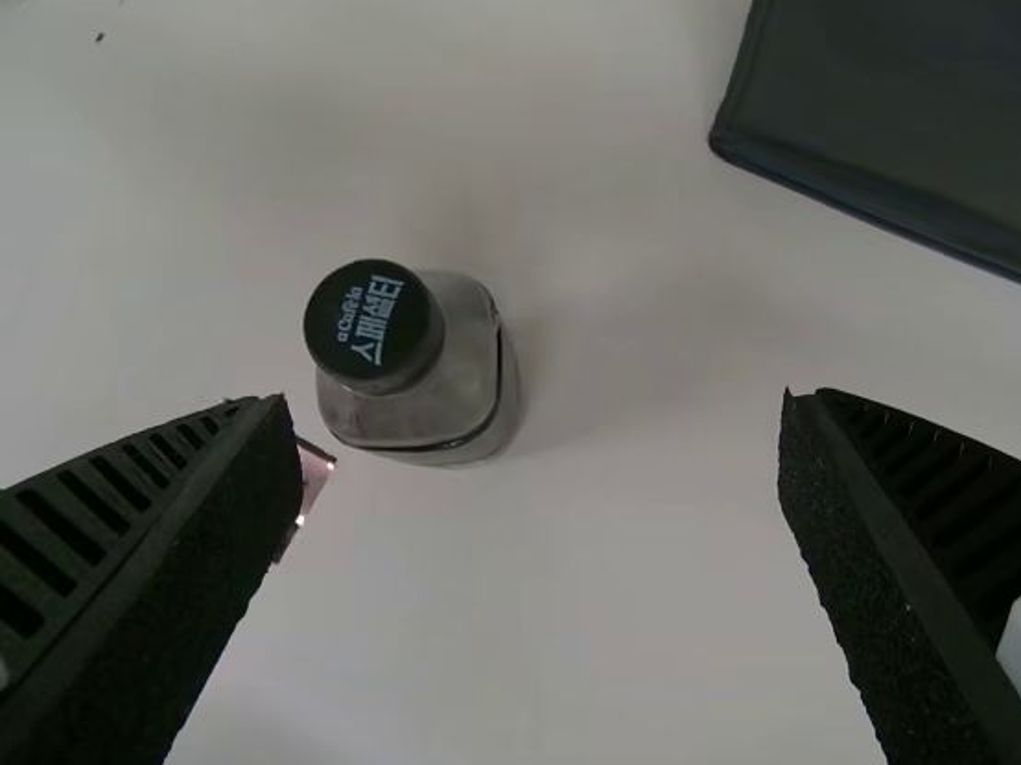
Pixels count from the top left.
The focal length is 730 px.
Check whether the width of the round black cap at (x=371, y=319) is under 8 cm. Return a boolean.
True

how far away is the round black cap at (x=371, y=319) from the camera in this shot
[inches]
8.5 in.

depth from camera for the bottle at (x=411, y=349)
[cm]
21.4 cm.

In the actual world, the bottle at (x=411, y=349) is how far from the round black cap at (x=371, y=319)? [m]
0.016 m.

